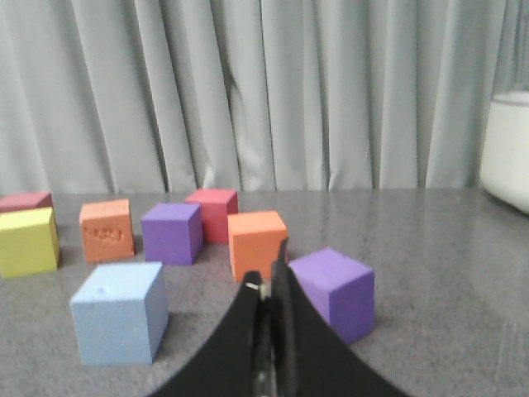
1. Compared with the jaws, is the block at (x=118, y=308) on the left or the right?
Aligning the TCP with the block at (x=118, y=308) requires a shift to the left.
